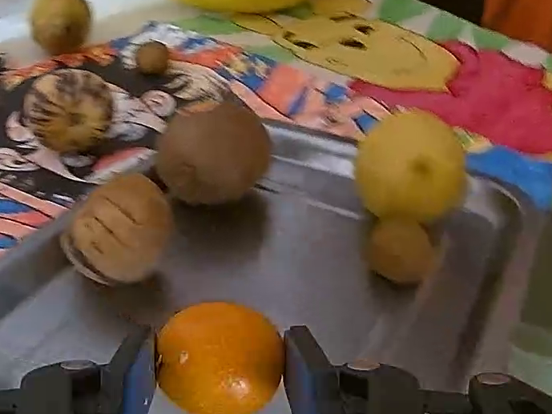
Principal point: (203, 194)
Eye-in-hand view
Operator: Give three numbers, x, y, z, in centimetres: the position of the kiwi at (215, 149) relative to the camera, with axes x right, y down, z forward.
Robot: (-0.2, -2.2, 27.8)
